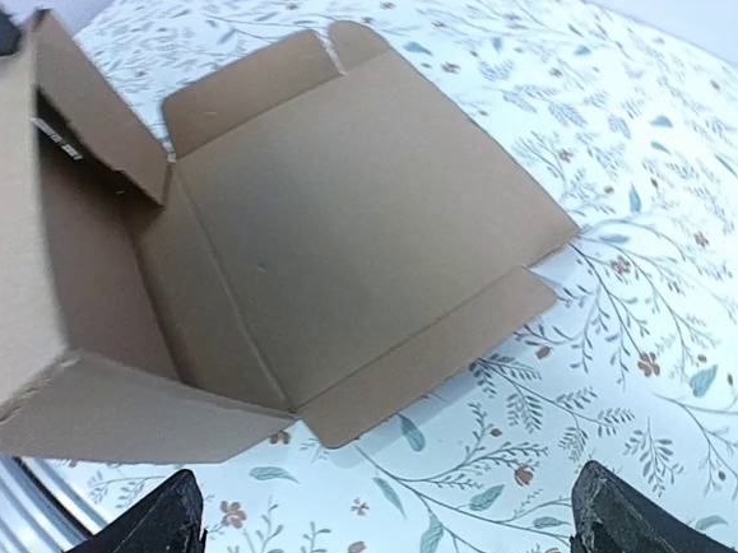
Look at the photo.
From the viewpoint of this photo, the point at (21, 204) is 4.5 inches away.
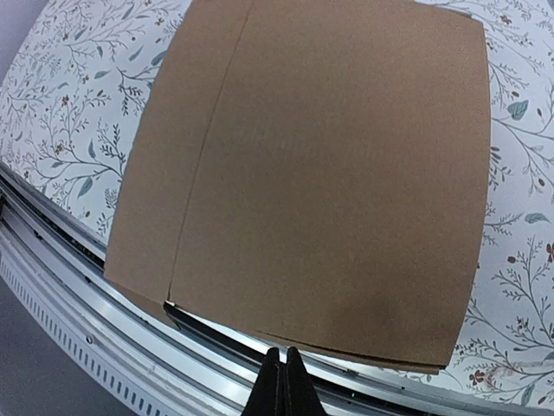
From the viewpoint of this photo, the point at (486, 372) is 7.2 inches away.
